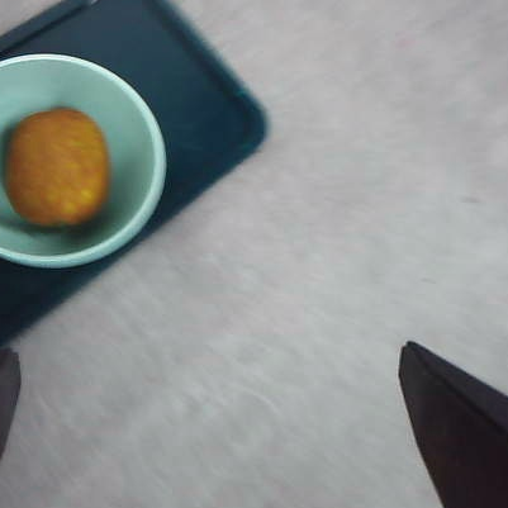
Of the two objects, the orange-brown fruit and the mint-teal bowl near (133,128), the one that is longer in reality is the mint-teal bowl.
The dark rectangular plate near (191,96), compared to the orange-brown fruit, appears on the right side in the image.
